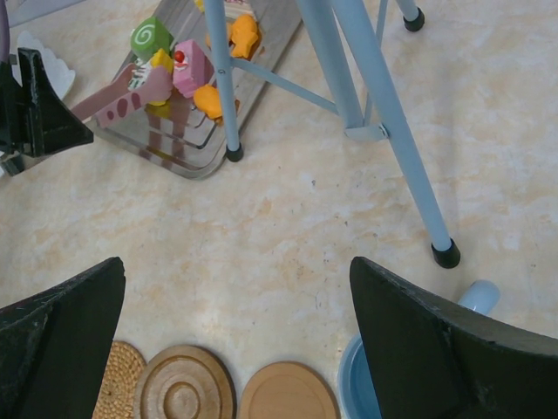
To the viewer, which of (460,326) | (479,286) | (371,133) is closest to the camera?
(460,326)

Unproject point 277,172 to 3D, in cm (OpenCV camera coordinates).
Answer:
(-0.3, -4.0, 41.6)

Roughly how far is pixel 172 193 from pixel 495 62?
368mm

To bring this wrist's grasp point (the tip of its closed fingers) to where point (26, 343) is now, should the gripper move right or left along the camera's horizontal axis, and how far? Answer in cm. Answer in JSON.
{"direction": "left", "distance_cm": 3.7}

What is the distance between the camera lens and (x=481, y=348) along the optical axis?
0.07 metres

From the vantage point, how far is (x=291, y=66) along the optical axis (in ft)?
1.50

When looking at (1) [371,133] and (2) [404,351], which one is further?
(1) [371,133]

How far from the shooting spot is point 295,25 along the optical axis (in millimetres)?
469

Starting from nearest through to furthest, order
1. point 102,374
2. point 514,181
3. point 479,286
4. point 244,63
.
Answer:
1. point 102,374
2. point 479,286
3. point 244,63
4. point 514,181

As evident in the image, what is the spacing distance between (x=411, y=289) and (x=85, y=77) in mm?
661

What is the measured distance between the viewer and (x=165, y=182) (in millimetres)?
468

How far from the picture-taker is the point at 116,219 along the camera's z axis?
479 millimetres

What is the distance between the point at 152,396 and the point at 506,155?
405mm

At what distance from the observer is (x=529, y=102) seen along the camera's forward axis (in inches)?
13.76

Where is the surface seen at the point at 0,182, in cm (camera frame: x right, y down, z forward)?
(-47.5, -4.5, 59.9)

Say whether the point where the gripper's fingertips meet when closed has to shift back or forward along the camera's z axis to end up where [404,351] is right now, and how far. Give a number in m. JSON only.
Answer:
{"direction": "back", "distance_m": 0.045}

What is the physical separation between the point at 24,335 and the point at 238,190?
354mm

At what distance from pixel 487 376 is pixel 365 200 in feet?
1.01

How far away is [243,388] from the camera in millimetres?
352

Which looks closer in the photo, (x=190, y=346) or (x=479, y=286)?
(x=479, y=286)

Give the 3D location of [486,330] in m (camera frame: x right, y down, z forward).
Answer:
(0.043, 0.025, 0.082)

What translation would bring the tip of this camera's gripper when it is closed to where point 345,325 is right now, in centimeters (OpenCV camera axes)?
(7.5, 8.2, 19.3)

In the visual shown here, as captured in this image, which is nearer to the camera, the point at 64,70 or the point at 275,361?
the point at 275,361

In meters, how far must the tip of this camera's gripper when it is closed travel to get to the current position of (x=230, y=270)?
0.26

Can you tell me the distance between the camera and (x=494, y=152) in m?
0.35

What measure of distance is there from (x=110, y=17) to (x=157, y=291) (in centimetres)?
50.4

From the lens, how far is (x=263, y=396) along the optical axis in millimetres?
340
